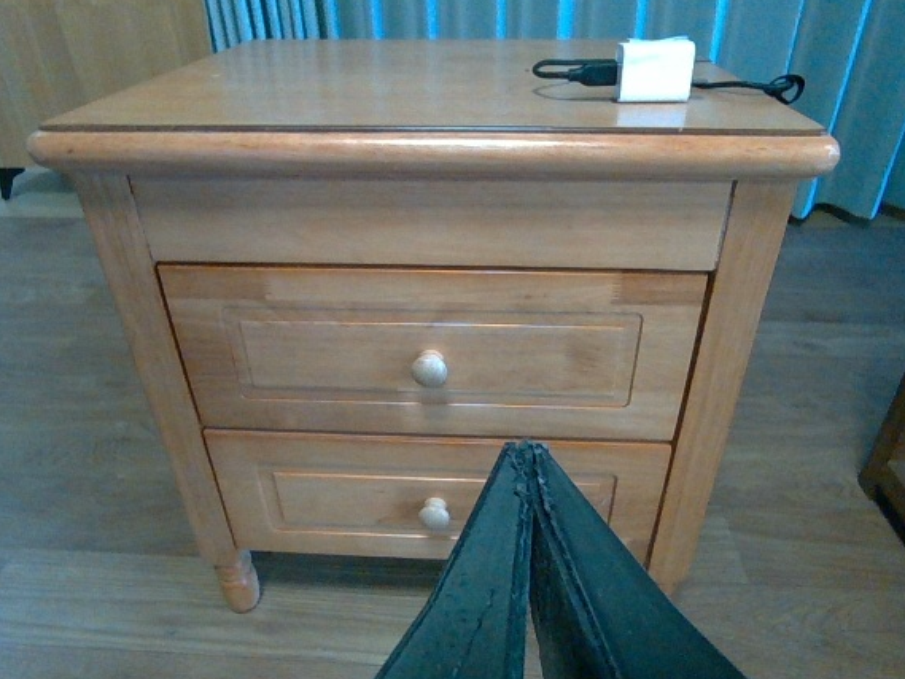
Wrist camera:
The sideways and vertical offset from the gripper's axis to the white charger block at (657, 69) is 12.3 cm to the right and 0.3 cm up.
The forward distance from the fingertips along the approach axis to the white charger block at (657, 69) is 36.5 cm.
